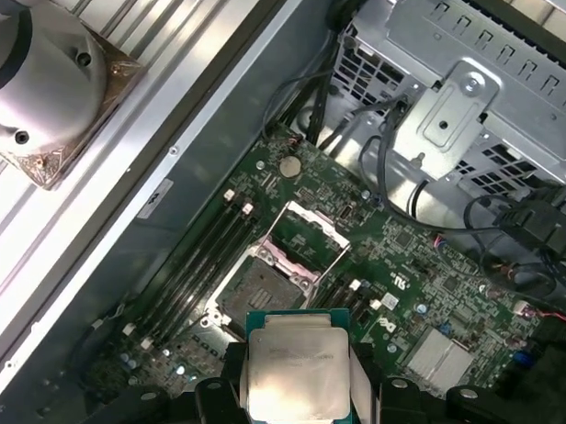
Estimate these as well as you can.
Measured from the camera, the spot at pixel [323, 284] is 33.0 cm away.
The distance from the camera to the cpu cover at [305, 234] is 33.4 cm.
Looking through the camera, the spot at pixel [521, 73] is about 26.1 cm away.
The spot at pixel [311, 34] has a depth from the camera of 28.8 cm.
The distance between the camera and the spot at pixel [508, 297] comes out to 32.8 cm.
